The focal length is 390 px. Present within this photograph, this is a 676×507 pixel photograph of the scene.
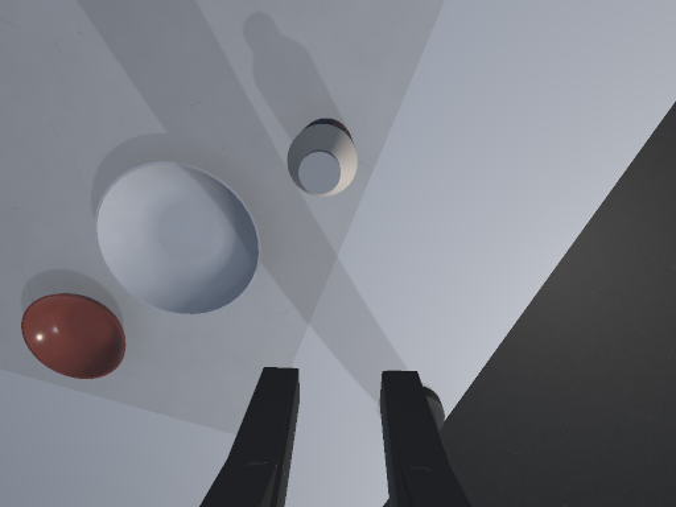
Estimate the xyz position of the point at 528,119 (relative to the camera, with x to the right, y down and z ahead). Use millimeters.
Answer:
(206, -145, 420)

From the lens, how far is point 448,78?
0.41 meters

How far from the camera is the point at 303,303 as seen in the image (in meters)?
0.50

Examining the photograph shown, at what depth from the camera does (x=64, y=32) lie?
15.23 inches

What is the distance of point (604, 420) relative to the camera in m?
1.42

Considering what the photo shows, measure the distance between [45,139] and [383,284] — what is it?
41.9 cm

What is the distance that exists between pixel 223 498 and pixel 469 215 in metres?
0.44

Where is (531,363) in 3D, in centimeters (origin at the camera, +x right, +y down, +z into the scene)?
(65.9, 37.5, 132.1)

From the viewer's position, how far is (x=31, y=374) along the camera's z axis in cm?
54.6

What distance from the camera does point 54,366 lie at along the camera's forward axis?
0.50m

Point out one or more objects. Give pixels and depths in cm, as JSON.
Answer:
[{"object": "bowl", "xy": [177, 238], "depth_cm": 46.5}, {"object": "bottle", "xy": [321, 163], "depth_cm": 27.4}]

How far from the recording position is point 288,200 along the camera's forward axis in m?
0.45

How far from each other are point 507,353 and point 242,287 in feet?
3.70

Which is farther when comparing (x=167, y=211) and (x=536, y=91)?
(x=167, y=211)

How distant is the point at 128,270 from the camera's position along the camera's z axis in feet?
1.50

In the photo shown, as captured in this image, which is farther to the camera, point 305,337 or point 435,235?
point 305,337

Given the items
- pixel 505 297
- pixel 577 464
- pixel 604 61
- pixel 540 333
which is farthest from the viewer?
pixel 577 464

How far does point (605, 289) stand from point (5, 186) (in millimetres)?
1453
